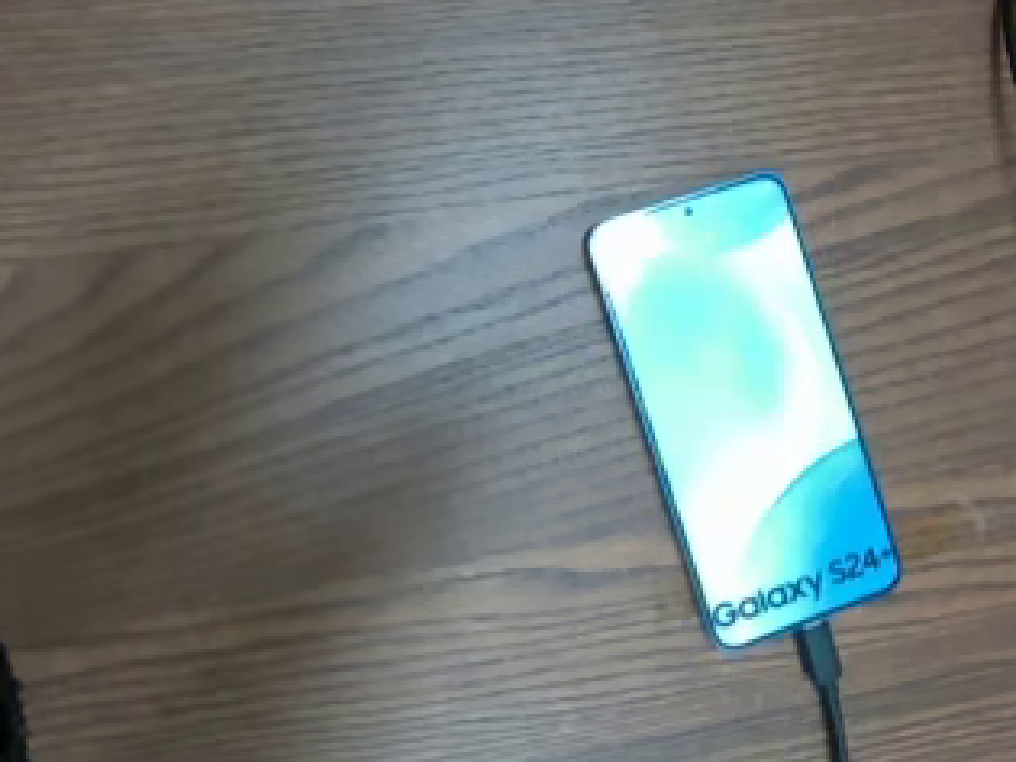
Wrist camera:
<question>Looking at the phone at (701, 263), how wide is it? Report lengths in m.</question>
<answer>Approximately 0.074 m.</answer>
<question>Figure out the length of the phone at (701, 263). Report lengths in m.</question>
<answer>Approximately 0.157 m.</answer>
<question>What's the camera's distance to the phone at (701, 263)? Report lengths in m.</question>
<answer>Approximately 0.368 m.</answer>
